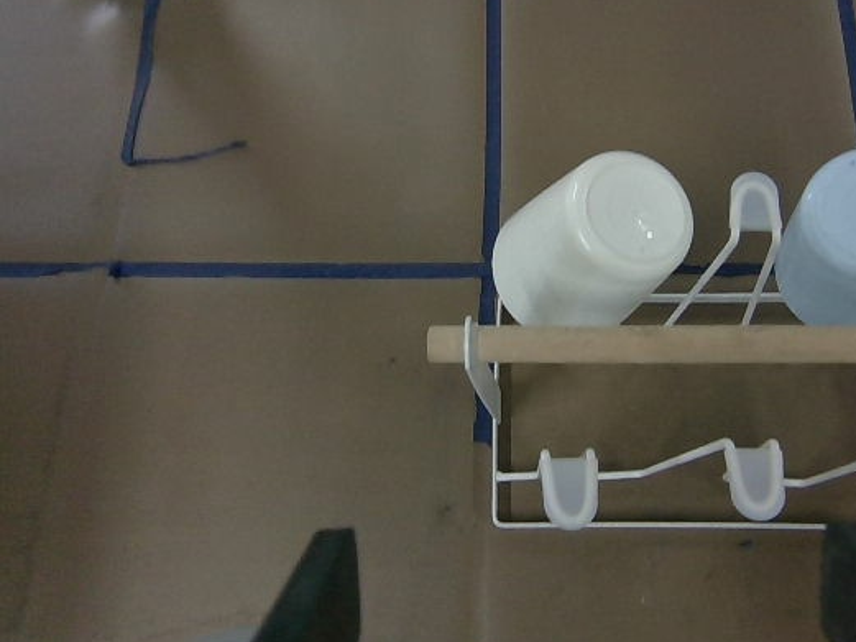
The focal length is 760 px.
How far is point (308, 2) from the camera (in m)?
0.530
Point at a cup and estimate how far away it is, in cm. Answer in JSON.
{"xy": [593, 243], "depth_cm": 30.2}
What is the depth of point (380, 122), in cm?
50.0
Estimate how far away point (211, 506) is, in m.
0.431
